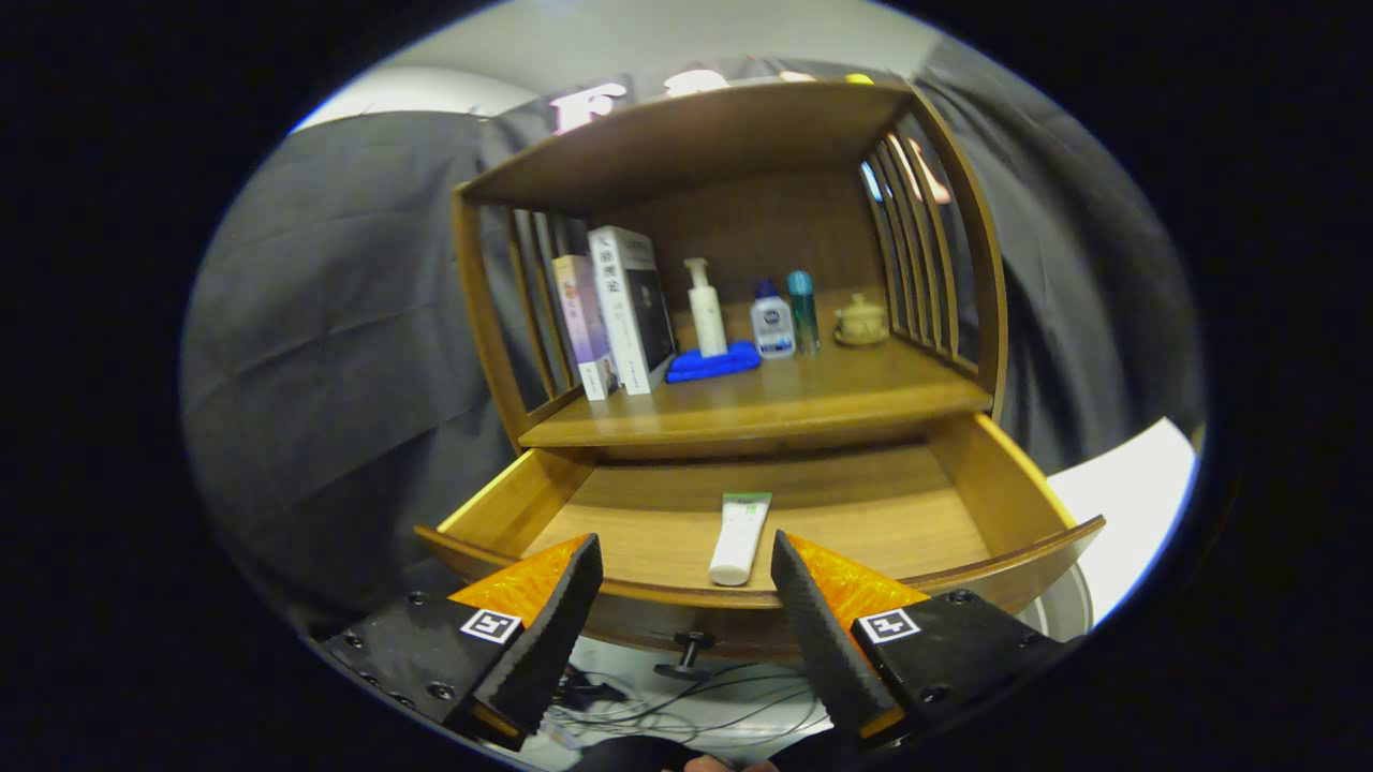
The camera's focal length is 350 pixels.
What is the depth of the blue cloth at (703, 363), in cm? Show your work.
Real size ≈ 13.0 cm
Edges: (668, 370), (757, 353)
Size in pixels = √((757 − 668)² + (370 − 353)²) = 91 px
Distance = focal length × real size / size in pixels = 350 × 13.0 / 91 = 50.0 cm
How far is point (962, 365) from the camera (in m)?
0.298
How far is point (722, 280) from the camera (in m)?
0.604
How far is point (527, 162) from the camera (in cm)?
28.8
